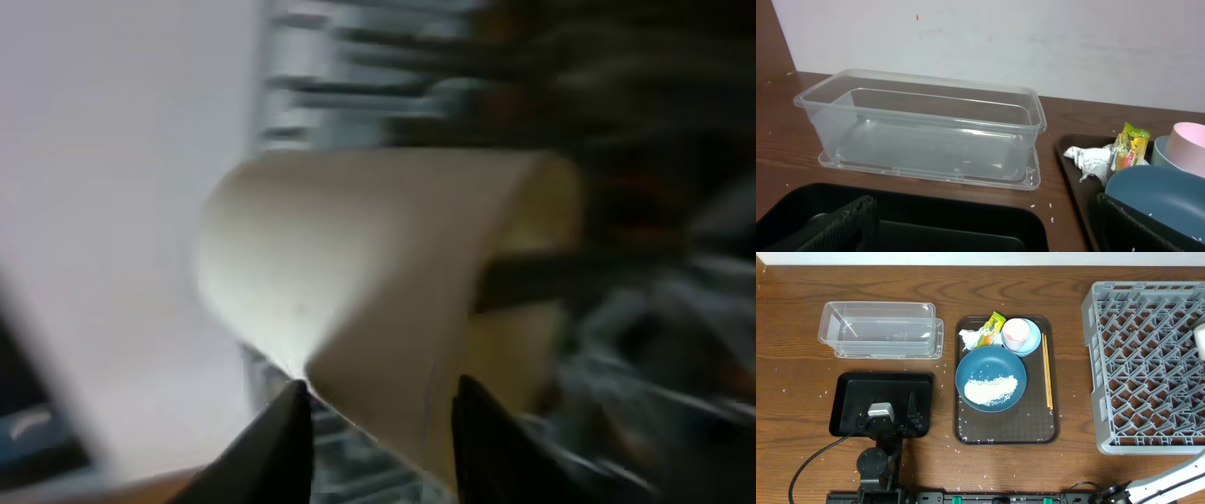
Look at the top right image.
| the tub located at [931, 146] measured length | 29.5 cm |
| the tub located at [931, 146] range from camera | 30.9 cm |
